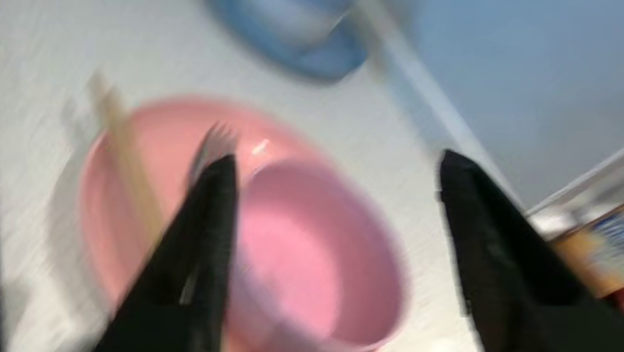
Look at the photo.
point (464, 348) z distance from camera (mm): 278
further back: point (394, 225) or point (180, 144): point (394, 225)
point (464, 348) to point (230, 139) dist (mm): 193
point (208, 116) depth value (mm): 280
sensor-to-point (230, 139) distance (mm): 288
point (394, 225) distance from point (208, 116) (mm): 143
